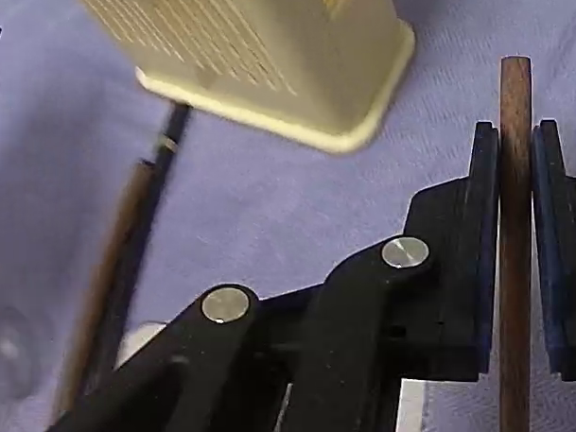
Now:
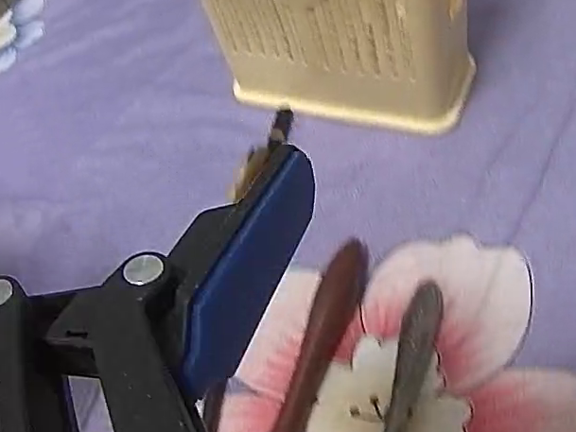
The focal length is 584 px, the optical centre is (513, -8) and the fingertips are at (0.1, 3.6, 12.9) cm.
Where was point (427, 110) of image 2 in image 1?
[328, 121]
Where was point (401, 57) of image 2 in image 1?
[263, 61]
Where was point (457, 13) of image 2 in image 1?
out of view
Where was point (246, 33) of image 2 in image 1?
[114, 20]
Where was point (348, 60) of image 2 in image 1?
[215, 59]
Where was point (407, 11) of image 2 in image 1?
[241, 8]
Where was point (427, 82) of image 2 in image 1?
[309, 91]
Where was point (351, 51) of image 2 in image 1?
[213, 50]
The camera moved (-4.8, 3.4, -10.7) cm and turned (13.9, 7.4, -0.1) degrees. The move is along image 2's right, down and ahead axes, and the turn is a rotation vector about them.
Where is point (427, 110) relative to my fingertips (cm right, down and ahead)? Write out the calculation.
Match in image 1: (328, 121)
Lens distortion: significant, but it mostly cancels in the depth
Without the rotation = (328, 121) rotated by (-13.9, -7.4, 0.1) degrees = (218, 293)
Shift in x = 218 − 427 = -209 px
Pixels from centre = 218 − 513 = -295 px
Depth = (focal length × move right − pixels from centre × move ahead) / shift = (584 × (-4.8) − (-295) × (-10.7)) / (-209) = (-2803.2 − 3156.5) / (-209) = -5959.7 / (-209) = 28.5 cm
Right of the camera ≈ -4.3 cm
Down from the camera ≈ 5.9 cm
Offset = (right, down, depth) − fingertips = (-4.3, 5.9, 28.5) − (0.1, 3.6, 12.9) = (-4.4, 2.3, 15.6) cm
Would closing now pinch that exact spot? no
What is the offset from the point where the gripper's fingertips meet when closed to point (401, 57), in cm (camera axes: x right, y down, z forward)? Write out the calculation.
Match in image 1: (263, 61)
Lens distortion: significant, but it mostly cancels in the depth
Without the rotation = (263, 61) rotated by (-13.9, -7.4, 0.1) degrees = (147, 222)
Shift in x = 147 − 401 = -254 px
Pixels from centre = 147 − 513 = -366 px
Depth = (focal length × move right − pixels from centre × move ahead) / shift = (584 × (-4.8) − (-366) × (-10.7)) / (-254) = (-2803.2 − 3916.2) / (-254) = -6719.4 / (-254) = 26.5 cm
Right of the camera = (x − centre x) × depth / focal length = (401 − 513) × 26.5 / 584 = -5.1 cm
Down from the camera = (y − centre y) × depth / focal length = (57 − (-8)) × 26.5 / 584 = 2.9 cm
Offset = (right, down, depth) − fingertips = (-5.1, 2.9, 26.5) − (0.1, 3.6, 12.9) = (-5.2, -0.7, 13.6) cm
Would closing now pinch that exact spot? no
